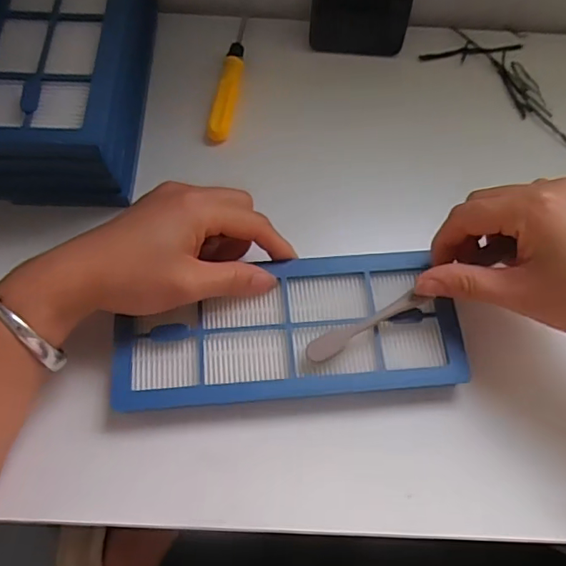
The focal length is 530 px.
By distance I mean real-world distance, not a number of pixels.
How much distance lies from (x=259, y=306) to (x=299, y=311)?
0.99 inches

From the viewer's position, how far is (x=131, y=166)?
0.372 m

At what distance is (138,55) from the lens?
38.1 cm

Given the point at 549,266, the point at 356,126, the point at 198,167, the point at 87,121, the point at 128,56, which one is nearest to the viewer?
the point at 549,266

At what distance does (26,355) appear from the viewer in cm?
27.7

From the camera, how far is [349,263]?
0.340 meters

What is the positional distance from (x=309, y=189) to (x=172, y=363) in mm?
191

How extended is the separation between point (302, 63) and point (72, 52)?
7.02 inches

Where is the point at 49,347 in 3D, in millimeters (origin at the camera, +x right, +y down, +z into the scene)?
(-128, 35, 290)

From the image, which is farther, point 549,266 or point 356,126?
point 356,126

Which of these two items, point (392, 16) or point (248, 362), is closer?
point (248, 362)

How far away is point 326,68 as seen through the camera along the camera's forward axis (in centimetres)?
43.4

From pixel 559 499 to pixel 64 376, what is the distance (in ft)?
0.978

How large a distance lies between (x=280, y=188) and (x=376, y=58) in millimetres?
136

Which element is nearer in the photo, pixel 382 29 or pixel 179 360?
pixel 179 360

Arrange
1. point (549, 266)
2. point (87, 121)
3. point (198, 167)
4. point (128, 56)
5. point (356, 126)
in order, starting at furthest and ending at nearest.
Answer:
point (356, 126)
point (198, 167)
point (128, 56)
point (87, 121)
point (549, 266)

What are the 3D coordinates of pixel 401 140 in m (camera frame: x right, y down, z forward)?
(0.098, -0.119, 0.439)

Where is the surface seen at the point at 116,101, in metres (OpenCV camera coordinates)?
(-0.109, -0.118, 0.344)

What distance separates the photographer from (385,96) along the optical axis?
43.8cm

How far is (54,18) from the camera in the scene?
345 millimetres

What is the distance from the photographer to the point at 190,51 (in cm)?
42.7

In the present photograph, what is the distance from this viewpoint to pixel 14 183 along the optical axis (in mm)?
352
